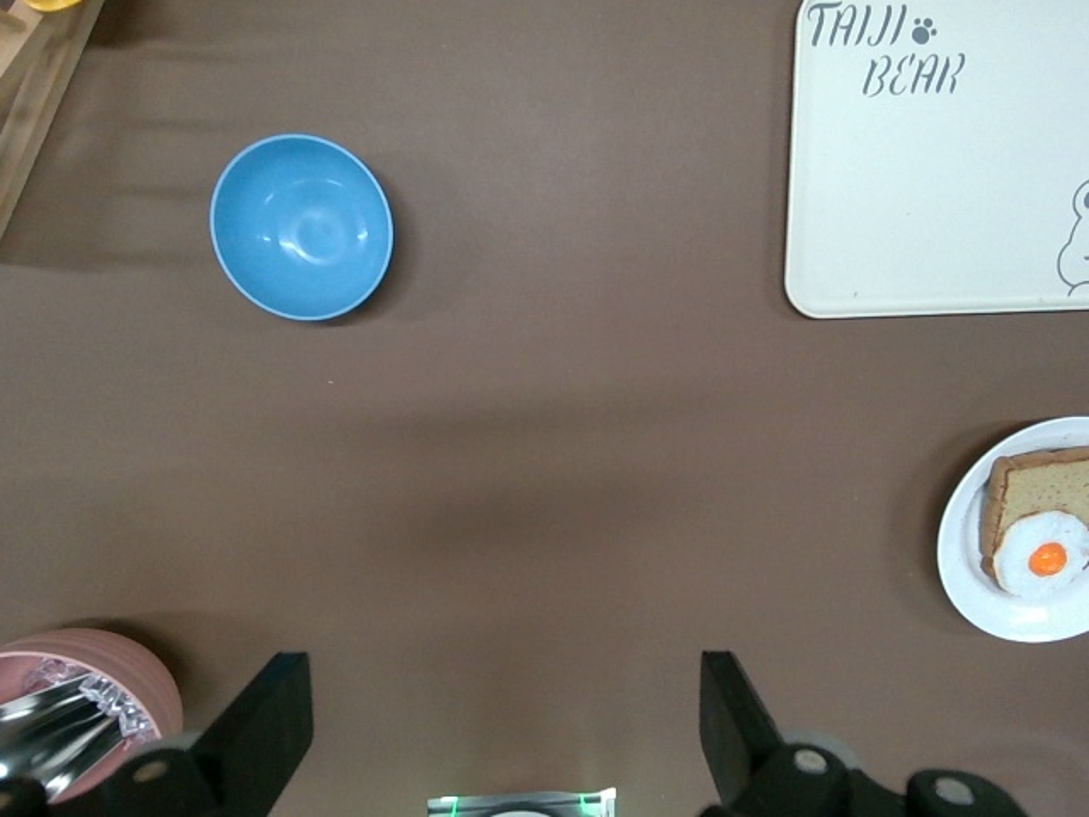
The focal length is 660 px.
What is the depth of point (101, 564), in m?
0.594
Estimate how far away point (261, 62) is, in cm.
50.4
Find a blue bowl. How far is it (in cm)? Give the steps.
Position in the image: (302, 227)
Endpoints: (302, 135), (302, 320)
Apparent size = 320 - 135 = 185 px
Physical size ≈ 13.6 cm
Depth = focal length × physical size / apparent size = 660 × 13.6 / 185 = 48.5 cm
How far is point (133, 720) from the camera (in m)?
0.577
